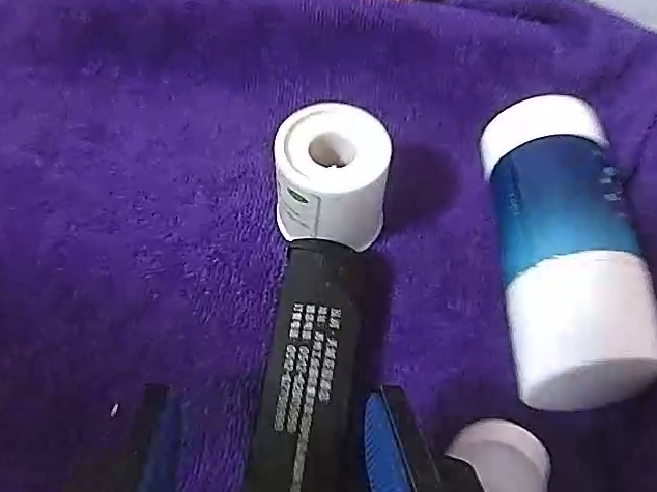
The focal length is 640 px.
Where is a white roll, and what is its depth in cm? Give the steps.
Position in the image: (330, 174)
Endpoints: (320, 240), (338, 103)
Size in the image = sqrt((338 - 320)^2 + (240 - 103)^2) = 138 px
Actual size ≈ 3.5 cm
Distance = focal length * actual size / size in the image = 640 * 3.5 / 138 = 16.2 cm
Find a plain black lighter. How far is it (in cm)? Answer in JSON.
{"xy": [308, 399], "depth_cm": 14.0}
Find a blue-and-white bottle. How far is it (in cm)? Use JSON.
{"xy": [570, 251], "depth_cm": 13.1}
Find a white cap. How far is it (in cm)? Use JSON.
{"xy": [505, 459], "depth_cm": 11.8}
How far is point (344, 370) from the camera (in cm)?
14.4
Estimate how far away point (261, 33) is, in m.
0.187
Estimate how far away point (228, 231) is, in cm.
17.8
